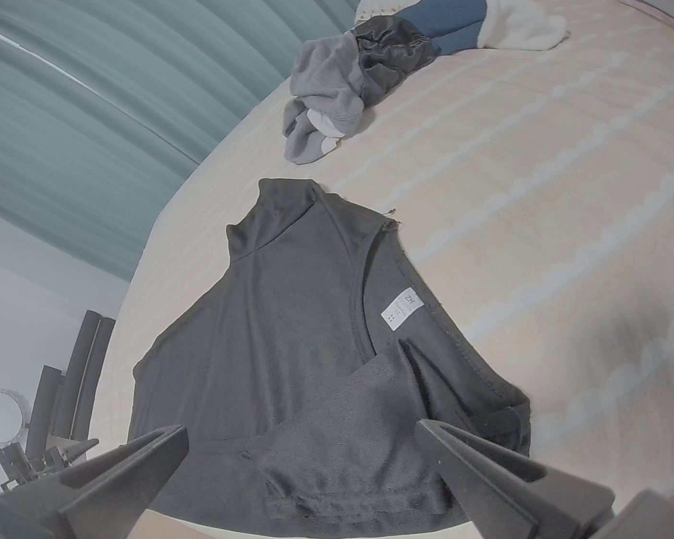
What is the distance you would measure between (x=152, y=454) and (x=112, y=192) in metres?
2.29

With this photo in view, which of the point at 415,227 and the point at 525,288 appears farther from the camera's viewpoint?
the point at 415,227

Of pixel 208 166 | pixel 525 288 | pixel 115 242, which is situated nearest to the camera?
pixel 525 288

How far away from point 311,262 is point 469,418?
207 millimetres

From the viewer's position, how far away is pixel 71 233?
1.55 metres

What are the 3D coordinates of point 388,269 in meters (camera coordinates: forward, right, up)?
(0.218, 0.045, 0.000)

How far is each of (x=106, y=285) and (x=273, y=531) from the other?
291.7 centimetres

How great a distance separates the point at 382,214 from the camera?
0.25 meters

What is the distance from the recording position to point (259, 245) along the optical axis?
0.35 metres

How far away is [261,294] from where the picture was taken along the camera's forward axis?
0.30 m

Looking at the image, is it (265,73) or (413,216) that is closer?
(413,216)

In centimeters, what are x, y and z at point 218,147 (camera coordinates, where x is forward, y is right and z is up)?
(114.1, -57.8, 64.4)

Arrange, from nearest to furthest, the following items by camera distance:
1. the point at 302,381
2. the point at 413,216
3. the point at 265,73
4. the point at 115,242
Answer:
the point at 302,381 < the point at 413,216 < the point at 265,73 < the point at 115,242

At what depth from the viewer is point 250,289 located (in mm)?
310

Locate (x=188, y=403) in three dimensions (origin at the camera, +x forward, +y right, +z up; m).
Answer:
(0.279, -0.207, -0.187)

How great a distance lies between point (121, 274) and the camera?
2.09m

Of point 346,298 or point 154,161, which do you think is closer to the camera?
point 346,298

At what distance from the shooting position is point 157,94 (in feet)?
3.64

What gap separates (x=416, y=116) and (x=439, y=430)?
1.164 feet

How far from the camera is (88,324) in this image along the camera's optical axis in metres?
1.54

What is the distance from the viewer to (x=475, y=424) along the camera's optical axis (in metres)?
0.12

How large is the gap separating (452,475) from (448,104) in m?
0.37

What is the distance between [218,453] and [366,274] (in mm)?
246
